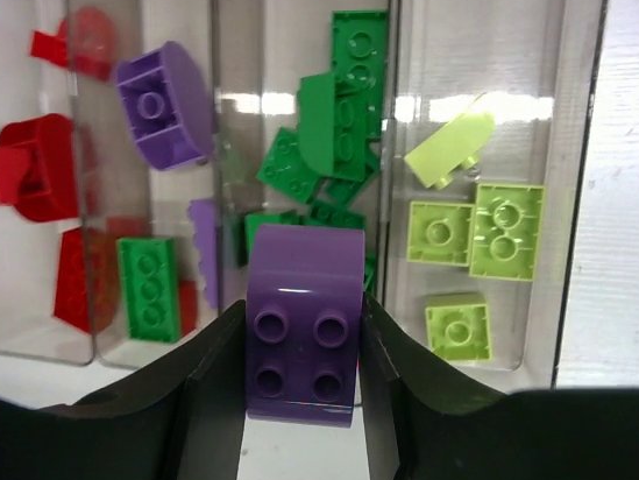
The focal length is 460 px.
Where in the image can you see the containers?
(391, 139)

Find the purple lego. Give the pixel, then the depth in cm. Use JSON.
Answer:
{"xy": [304, 331], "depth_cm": 12.3}

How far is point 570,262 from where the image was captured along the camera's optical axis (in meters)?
0.207

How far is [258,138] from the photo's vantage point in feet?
0.874

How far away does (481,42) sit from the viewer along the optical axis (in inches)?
9.27

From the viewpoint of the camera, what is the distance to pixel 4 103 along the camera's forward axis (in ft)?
0.938

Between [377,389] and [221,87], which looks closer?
[377,389]

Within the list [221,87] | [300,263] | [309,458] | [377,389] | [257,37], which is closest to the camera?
[377,389]

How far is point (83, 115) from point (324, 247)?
0.576ft

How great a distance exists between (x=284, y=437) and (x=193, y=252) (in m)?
0.137

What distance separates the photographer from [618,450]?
0.100 feet

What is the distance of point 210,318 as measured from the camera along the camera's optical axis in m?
0.301

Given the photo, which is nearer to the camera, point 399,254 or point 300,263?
point 300,263

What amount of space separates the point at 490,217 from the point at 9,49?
0.314 metres

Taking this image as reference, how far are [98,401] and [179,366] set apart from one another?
0.021 meters

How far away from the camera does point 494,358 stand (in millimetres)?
261

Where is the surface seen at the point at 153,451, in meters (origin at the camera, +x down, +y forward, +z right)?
(0.027, 0.059, -0.022)

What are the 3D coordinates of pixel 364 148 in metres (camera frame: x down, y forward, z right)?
(-0.047, 0.236, 0.023)

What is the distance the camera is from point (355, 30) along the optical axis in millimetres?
239
